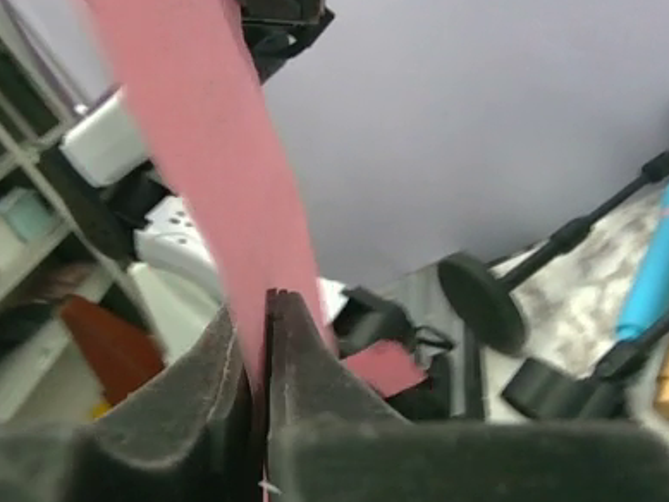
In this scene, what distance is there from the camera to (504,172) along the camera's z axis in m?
0.796

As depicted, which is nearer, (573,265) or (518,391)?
(518,391)

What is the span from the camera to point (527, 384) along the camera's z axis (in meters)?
0.534

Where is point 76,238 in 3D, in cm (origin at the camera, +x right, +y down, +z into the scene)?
(-111.3, -5.6, 284.9)

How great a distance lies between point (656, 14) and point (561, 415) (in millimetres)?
436

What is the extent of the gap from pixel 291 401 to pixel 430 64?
2.321 feet

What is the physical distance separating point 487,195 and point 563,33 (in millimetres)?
202

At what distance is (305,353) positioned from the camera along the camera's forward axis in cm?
10.2

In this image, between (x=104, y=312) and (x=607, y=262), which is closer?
(x=607, y=262)

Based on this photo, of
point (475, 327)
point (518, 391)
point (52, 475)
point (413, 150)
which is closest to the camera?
point (52, 475)

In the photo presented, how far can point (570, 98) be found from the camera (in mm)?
740

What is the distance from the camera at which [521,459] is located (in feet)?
0.107

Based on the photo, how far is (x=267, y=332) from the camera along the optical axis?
114 mm

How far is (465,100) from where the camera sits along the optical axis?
76.0 centimetres

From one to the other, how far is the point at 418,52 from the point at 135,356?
1.922 ft

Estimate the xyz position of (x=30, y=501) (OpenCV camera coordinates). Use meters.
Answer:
(-0.014, 0.011, 0.031)

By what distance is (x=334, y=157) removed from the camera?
821 mm

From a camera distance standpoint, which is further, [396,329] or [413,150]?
[413,150]

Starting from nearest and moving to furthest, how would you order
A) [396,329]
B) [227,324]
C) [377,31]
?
1. [227,324]
2. [396,329]
3. [377,31]

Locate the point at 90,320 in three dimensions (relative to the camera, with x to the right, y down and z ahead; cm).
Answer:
(-35.3, 10.0, 95.9)

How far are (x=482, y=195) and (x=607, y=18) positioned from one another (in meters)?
0.236

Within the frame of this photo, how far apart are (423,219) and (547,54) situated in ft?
0.792

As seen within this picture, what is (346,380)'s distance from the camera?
0.301 feet
